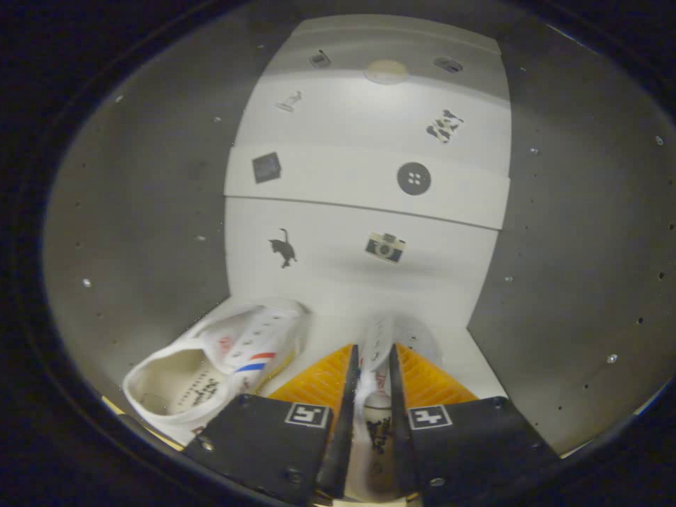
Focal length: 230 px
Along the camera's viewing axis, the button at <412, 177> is 20.2 centimetres out.
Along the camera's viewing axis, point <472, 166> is 18.8 centimetres out.
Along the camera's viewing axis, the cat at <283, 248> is 25.5 centimetres out.
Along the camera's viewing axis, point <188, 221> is 20.1 centimetres out.
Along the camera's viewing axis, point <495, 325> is 18.5 centimetres out.
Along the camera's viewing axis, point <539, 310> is 12.3 centimetres out.
